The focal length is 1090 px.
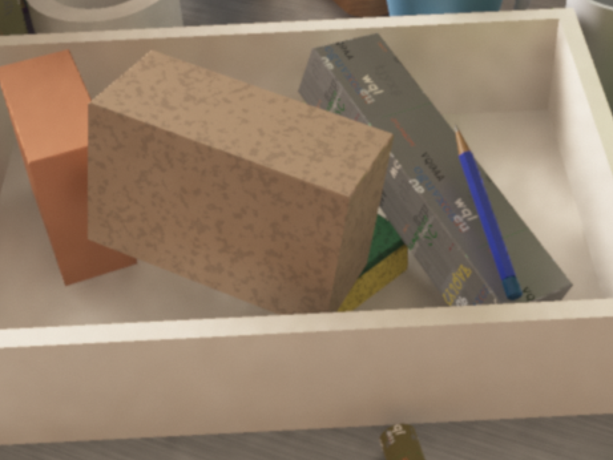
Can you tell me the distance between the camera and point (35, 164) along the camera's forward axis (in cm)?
57.1

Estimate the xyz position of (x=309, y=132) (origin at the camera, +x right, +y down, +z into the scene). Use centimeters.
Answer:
(0.1, -4.7, 53.0)

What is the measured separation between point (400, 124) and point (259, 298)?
5.19 inches

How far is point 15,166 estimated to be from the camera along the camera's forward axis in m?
0.71

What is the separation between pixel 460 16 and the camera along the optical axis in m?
0.69

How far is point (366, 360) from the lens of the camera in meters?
0.52

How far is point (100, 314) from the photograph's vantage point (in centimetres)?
61.7

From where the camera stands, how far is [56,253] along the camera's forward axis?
24.19 inches

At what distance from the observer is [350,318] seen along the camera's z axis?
50.8 cm

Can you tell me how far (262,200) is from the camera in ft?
1.69

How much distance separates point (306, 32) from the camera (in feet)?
2.25

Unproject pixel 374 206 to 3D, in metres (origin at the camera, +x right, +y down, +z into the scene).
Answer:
(0.035, -0.012, 0.556)

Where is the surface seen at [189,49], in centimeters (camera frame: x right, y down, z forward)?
(-7.4, -11.4, 69.3)

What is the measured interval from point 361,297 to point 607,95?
0.23 m

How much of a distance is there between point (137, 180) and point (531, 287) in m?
0.21

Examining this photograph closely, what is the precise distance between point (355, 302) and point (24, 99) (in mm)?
216
